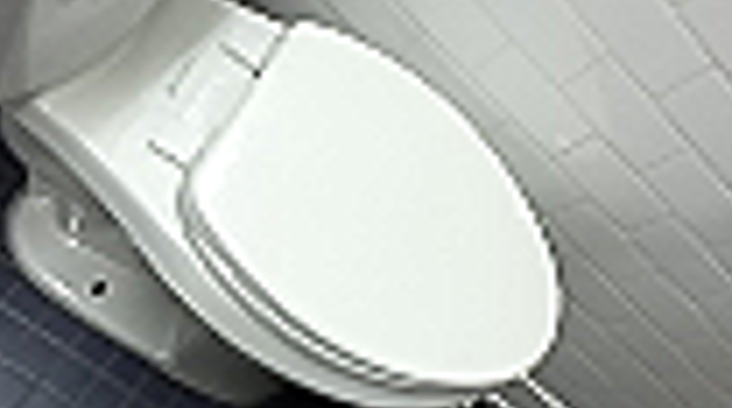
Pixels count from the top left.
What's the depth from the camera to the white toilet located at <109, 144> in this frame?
22 inches.
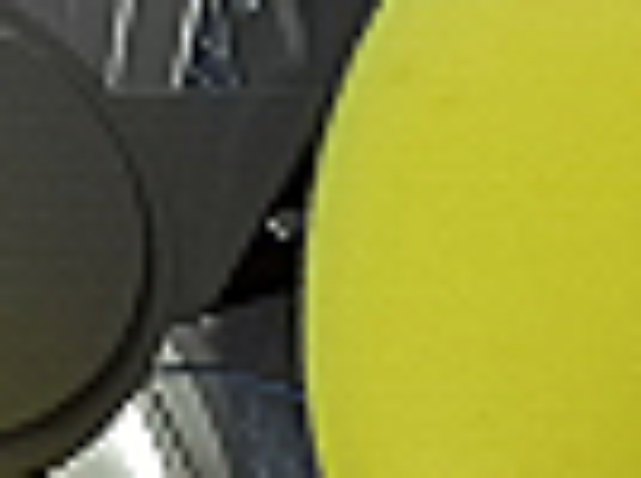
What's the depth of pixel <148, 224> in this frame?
10 inches.
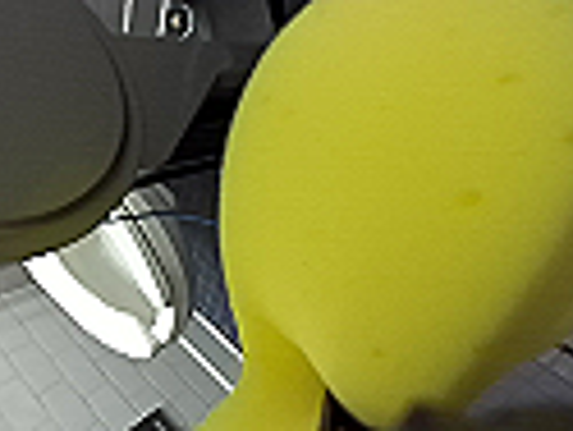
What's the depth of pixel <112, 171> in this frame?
7 inches.
